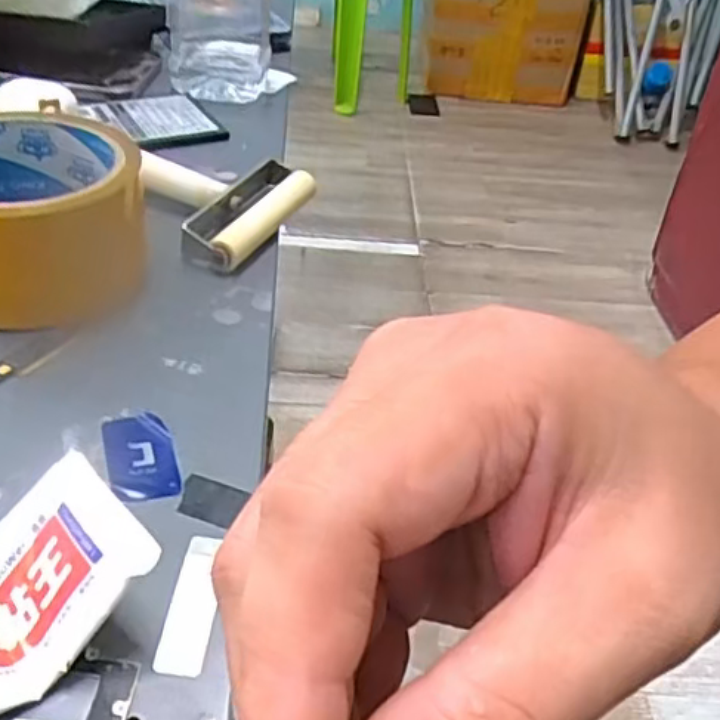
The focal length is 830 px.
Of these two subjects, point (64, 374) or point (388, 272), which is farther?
point (388, 272)

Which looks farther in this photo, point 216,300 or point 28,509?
point 216,300

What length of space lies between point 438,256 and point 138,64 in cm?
137.4

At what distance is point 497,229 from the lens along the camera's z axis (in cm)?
195.2

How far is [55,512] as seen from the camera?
0.21 m

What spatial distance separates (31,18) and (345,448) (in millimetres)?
457

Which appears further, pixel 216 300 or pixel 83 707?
pixel 216 300

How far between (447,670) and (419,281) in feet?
5.43

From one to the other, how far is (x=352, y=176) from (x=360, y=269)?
0.44 meters

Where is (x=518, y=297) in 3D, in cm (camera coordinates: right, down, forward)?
(33.5, -13.2, 178.5)

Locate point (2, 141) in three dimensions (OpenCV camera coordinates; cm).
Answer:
(-15.3, -9.4, 35.2)

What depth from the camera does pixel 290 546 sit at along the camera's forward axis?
0.13 m

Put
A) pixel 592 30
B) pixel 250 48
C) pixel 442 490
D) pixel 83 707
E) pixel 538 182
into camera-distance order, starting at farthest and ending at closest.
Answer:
pixel 592 30, pixel 538 182, pixel 250 48, pixel 83 707, pixel 442 490

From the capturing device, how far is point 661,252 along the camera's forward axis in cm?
154.0

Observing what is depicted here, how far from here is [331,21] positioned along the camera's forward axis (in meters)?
2.62

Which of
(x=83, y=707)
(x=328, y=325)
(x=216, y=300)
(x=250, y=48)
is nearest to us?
(x=83, y=707)

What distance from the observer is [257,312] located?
0.34 metres

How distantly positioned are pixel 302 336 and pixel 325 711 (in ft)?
4.61

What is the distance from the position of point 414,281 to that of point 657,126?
1.15 m

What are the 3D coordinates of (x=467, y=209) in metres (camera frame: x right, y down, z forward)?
(0.263, -0.369, 2.053)

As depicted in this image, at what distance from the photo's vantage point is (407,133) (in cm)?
226.8

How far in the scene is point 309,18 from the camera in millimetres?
2579

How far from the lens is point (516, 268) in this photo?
184.8 centimetres
